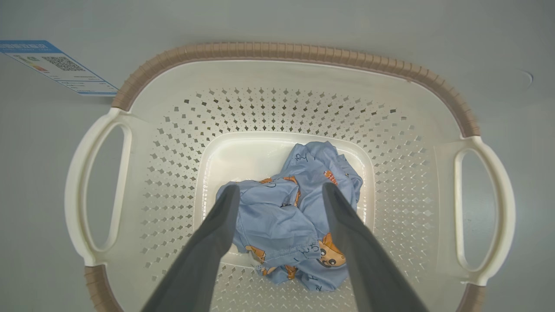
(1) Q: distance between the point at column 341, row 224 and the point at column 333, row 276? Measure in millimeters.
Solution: They're about 191 millimeters apart.
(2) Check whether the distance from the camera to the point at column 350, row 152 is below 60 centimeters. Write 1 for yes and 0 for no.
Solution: 1
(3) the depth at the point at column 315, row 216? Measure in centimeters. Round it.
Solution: The camera is 23 centimeters from the point at column 315, row 216.
